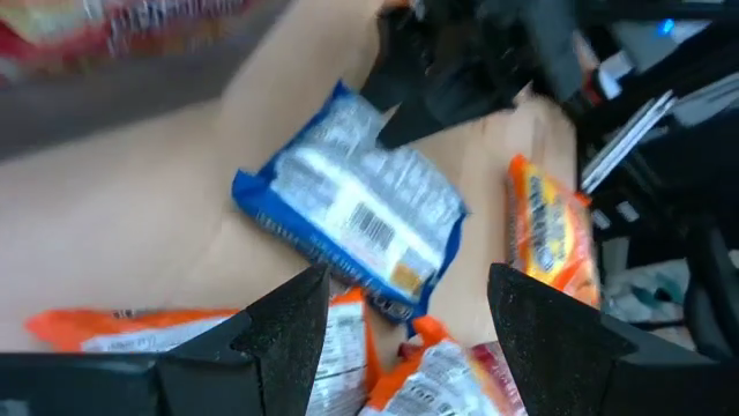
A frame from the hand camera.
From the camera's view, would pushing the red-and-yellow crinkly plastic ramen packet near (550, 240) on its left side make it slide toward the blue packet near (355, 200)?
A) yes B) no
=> B) no
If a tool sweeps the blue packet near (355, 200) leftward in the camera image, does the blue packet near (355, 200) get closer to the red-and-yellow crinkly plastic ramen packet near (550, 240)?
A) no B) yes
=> A) no
